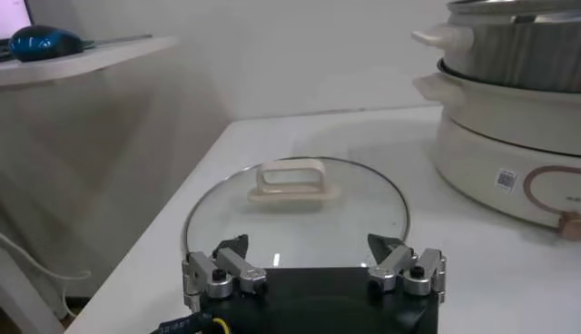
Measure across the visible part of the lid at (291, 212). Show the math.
Actual span ≈ 28.8 cm
Edges: (191, 212), (408, 212)
Apparent span = 408 - 191 = 217 px
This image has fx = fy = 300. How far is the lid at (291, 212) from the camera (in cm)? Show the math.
Depth = focal length × actual span / apparent span = 300 × 28.8 / 217 = 39.8 cm
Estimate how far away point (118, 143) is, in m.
0.807
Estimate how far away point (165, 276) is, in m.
0.321
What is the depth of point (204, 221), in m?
0.394
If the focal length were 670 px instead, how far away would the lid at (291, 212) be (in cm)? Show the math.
Depth = focal length × actual span / apparent span = 670 × 28.8 / 217 = 88.9 cm
